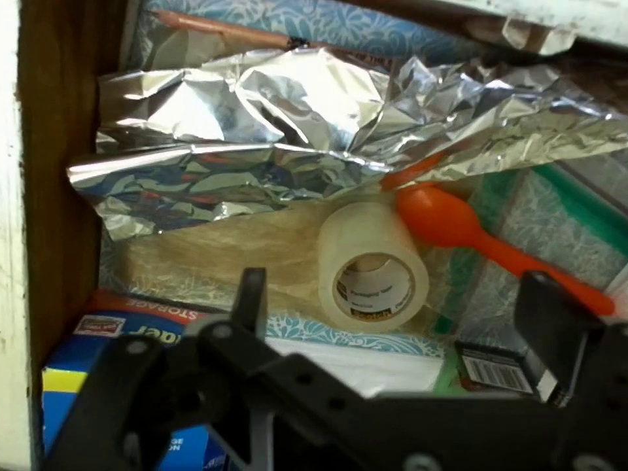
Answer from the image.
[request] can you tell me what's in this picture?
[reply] a robot gripper is over an open drawer holding crumpled foil, a roll of clear tape, an orange spoon, a blue box and some plastic bags.
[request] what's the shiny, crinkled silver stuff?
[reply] aluminum foil
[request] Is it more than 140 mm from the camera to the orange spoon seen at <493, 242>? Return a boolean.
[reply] True
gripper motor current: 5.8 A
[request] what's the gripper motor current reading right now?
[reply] the gripper motor current is 5.8 A.
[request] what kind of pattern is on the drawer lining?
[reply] blue and white swirls
